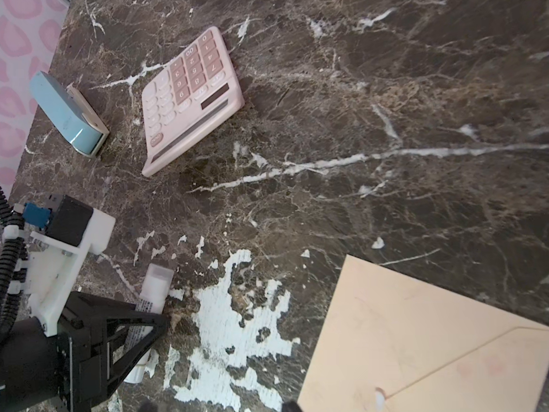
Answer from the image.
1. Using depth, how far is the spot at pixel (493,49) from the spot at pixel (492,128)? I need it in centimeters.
5.4 centimeters
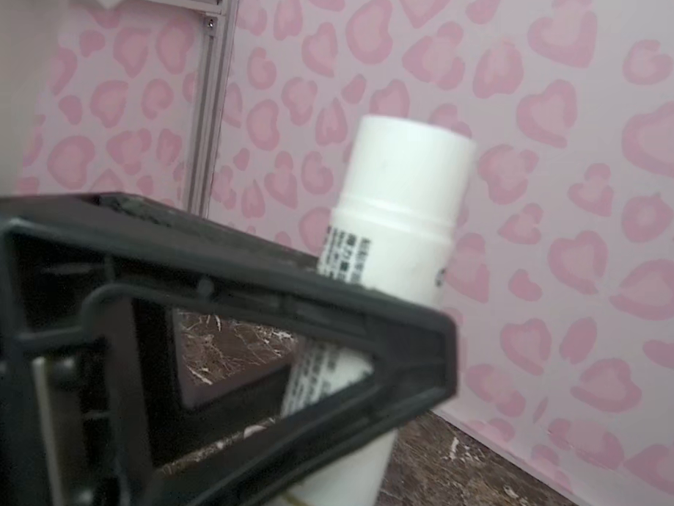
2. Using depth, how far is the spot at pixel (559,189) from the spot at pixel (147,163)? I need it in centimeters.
57.4 centimeters
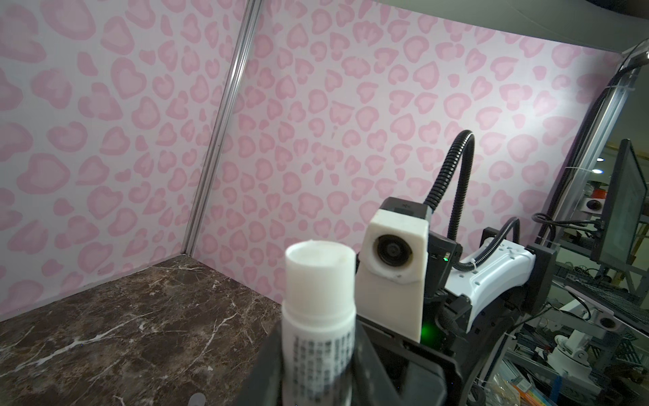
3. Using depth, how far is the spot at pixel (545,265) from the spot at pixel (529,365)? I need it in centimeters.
98.6 centimeters
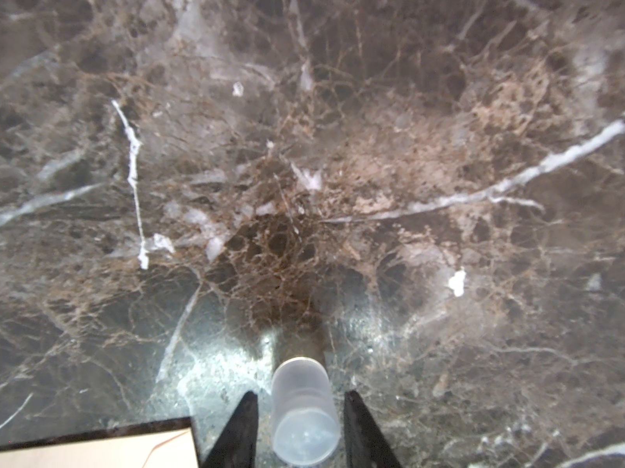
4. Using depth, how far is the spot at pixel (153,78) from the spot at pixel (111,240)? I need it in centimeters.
5.6 centimeters
